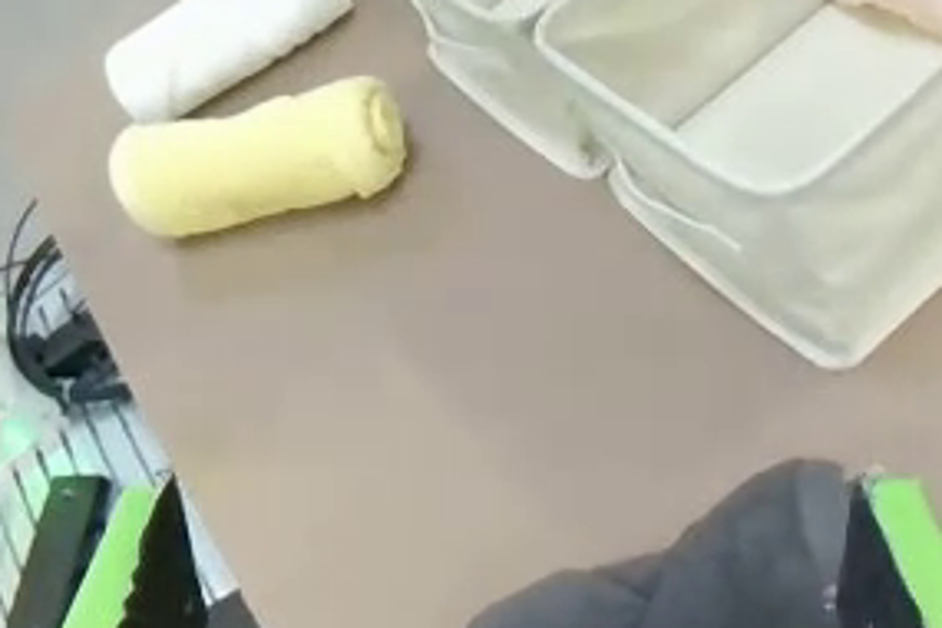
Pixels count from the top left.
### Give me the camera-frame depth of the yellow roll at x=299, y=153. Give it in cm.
About 81.1 cm

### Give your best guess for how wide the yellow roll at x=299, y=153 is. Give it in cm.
About 7.2 cm

